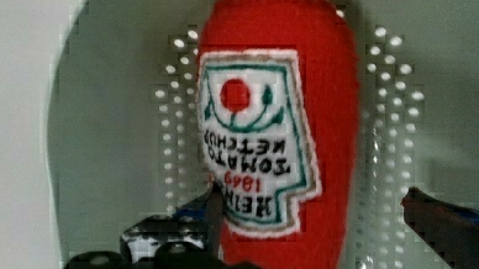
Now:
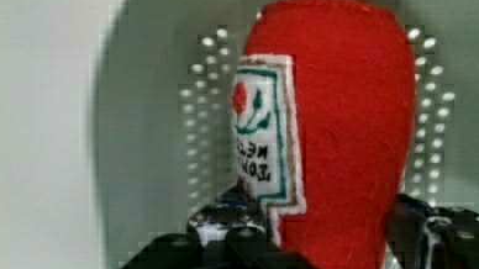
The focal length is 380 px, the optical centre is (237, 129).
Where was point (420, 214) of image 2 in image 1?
on the gripper
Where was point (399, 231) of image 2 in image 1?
on the gripper
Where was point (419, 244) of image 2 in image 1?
on the gripper
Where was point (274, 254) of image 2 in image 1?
on the gripper
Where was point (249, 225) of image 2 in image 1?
on the gripper
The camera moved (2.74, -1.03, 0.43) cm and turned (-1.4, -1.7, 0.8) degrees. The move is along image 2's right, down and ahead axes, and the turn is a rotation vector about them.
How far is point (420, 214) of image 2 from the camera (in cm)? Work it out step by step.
Match in image 1: it moves with the camera, so can't triangulate
Estimated depth ≈ 12.9 cm
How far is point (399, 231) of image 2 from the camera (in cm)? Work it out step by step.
Match in image 1: it moves with the camera, so can't triangulate
Estimated depth ≈ 14.0 cm
